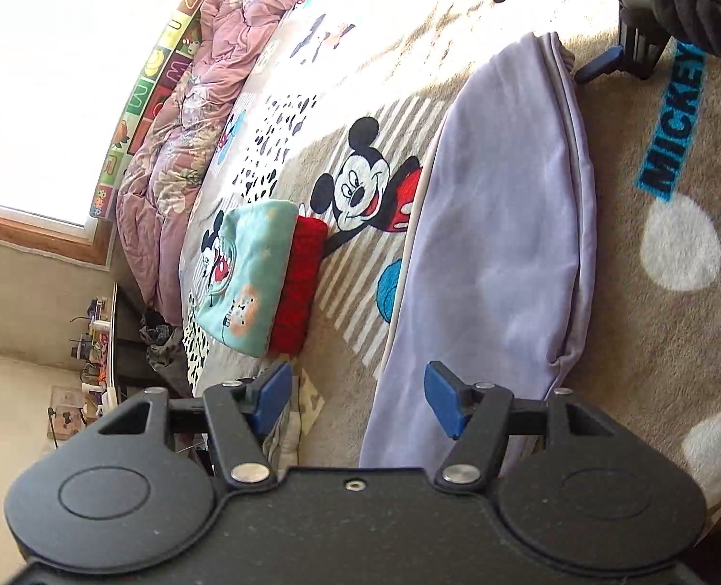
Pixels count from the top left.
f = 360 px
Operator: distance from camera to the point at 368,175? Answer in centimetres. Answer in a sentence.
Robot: The distance from the camera to the point at 368,175 comes out to 45.5 centimetres.
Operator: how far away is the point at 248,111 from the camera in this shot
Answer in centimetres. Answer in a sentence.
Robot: The point at 248,111 appears at a camera distance of 96.3 centimetres.
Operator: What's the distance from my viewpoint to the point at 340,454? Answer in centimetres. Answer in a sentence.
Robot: The estimated depth of the point at 340,454 from the camera is 39.2 centimetres.
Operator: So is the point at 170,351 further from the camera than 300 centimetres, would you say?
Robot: Nope
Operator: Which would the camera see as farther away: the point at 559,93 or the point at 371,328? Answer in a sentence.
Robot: Of the point at 559,93 and the point at 371,328, the one sitting further away is the point at 371,328.
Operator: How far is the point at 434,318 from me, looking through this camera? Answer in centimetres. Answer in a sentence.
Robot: The distance from the camera to the point at 434,318 is 30.1 centimetres.
